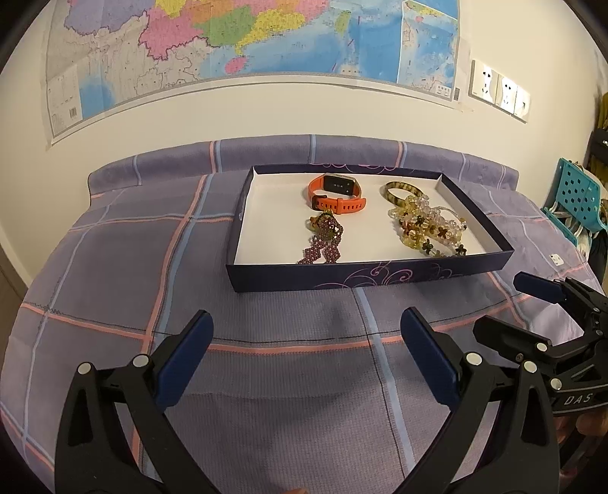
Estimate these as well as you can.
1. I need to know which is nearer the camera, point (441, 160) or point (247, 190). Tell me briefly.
Should be point (247, 190).
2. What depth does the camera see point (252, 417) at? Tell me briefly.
10.9 centimeters from the camera.
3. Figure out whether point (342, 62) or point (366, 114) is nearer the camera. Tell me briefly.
Point (342, 62) is in front.
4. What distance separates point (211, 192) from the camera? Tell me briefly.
Somewhere near 29.2 centimeters.
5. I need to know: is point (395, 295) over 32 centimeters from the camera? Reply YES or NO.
NO
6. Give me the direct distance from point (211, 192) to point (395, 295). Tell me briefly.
I get 25.6 centimeters.
